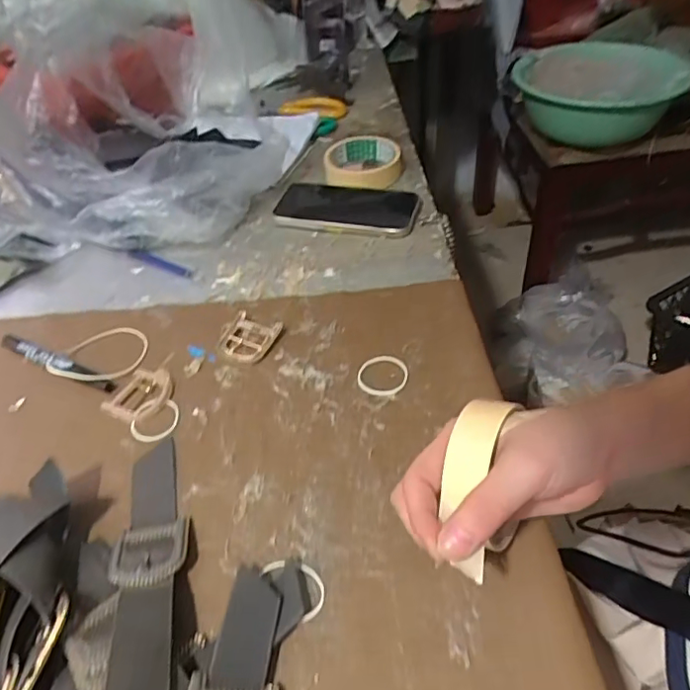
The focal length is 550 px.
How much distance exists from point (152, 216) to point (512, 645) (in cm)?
47.3

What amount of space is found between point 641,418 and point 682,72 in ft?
3.035

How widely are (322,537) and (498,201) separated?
5.295 ft

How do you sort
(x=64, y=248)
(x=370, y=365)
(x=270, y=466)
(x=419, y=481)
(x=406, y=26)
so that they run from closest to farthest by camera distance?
(x=419, y=481), (x=270, y=466), (x=370, y=365), (x=64, y=248), (x=406, y=26)

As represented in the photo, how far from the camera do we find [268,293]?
0.539 meters

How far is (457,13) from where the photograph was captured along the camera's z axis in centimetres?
101.2

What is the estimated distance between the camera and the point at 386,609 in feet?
1.067

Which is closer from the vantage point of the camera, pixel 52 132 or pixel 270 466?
pixel 270 466

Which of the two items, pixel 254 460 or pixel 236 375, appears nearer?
pixel 254 460

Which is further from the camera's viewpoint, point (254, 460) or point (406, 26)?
point (406, 26)

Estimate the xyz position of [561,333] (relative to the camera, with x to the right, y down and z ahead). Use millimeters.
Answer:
(474, -25, 1204)

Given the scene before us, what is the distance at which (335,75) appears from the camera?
874 mm

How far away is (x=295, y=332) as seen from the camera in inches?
19.47

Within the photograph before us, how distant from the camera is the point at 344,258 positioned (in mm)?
568

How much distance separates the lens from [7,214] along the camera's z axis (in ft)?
2.131

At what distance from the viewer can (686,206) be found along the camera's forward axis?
1.232 metres

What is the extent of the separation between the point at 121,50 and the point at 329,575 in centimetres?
65.9

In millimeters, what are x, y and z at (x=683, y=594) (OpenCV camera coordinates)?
(246, 181, 400)

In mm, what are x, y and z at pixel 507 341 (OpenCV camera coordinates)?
(390, -8, 1322)

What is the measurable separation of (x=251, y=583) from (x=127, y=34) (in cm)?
64.0

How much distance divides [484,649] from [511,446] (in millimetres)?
118

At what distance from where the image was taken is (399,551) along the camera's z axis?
0.349 metres

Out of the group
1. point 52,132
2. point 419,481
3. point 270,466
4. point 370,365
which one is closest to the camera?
point 419,481
